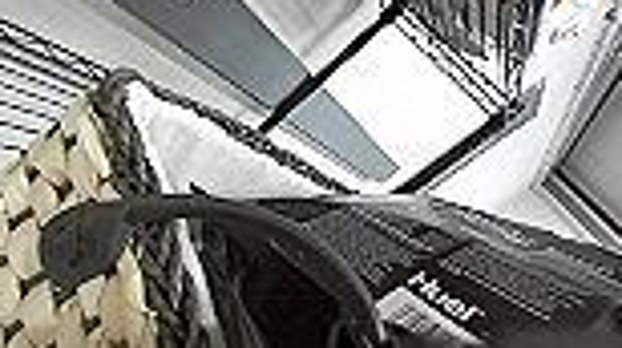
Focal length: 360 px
- estimated depth of the point at (276, 14): 71.2 centimetres
- estimated depth of the point at (373, 50): 91.6 centimetres
- estimated depth of the point at (135, 26): 58.6 centimetres
- estimated depth of the point at (155, 58): 65.0 centimetres
